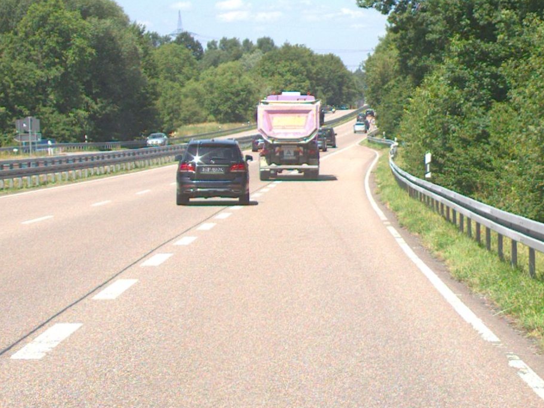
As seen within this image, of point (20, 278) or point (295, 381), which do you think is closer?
point (295, 381)

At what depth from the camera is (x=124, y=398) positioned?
12706 mm

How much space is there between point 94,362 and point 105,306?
17.0ft

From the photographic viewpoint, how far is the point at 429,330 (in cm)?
1745

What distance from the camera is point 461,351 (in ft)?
51.4

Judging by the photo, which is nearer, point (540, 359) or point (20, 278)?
point (540, 359)

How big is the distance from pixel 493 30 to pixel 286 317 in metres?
37.0

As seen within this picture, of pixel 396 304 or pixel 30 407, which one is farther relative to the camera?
pixel 396 304

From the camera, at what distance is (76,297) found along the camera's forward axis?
2076 cm

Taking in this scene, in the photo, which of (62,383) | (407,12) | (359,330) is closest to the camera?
(62,383)

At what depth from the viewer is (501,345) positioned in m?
16.3

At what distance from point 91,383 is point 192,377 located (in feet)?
2.57

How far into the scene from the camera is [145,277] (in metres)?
24.0

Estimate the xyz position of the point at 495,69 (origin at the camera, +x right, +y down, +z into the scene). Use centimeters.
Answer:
(579, -347, 5307)

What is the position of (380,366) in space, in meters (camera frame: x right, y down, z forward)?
(0.77, 1.15, 14.61)

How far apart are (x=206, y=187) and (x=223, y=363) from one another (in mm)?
37861

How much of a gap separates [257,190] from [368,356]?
38037 millimetres

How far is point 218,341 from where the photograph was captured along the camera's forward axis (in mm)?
16465

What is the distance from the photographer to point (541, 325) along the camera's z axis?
56.9 ft

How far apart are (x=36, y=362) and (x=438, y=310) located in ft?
19.3

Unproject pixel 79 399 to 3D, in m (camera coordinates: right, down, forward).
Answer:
(-1.18, 1.18, 12.60)

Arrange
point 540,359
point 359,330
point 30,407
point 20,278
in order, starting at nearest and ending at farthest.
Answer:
point 30,407, point 540,359, point 359,330, point 20,278

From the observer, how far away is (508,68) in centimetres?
5064
